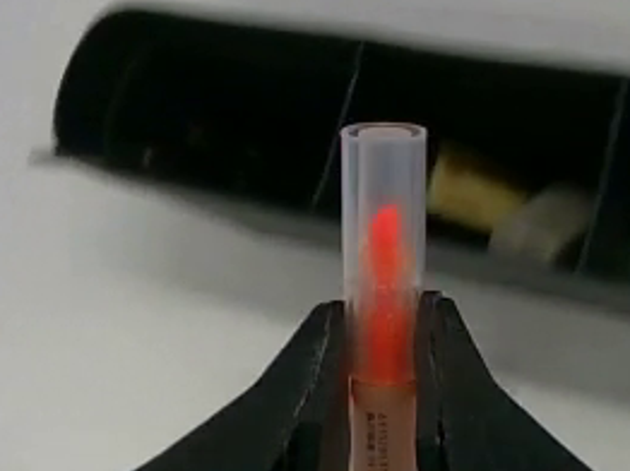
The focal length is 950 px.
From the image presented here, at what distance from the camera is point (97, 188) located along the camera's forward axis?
38.3 centimetres

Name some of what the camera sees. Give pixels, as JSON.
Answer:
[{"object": "thin red-and-clear plastic pen", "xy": [385, 207]}]

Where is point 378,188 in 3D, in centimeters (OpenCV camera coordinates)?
(1.0, -0.7, 14.0)

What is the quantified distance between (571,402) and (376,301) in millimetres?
178

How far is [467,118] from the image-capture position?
10.08 inches

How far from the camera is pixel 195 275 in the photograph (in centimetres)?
35.7

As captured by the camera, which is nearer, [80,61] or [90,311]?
[80,61]

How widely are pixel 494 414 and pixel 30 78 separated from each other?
35.2cm

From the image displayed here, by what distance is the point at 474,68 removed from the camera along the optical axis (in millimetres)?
235

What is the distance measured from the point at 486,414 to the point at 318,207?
0.492 ft

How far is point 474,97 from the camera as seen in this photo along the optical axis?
0.806 ft

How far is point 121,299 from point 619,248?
8.20 inches

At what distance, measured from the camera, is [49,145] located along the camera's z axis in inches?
15.63

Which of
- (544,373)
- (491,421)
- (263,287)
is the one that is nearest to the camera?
(491,421)

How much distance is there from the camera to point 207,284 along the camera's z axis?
355 millimetres

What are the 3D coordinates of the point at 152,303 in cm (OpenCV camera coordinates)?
(-5.9, 2.5, 36.1)

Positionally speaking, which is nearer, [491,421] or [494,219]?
[491,421]

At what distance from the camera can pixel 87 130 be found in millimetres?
278
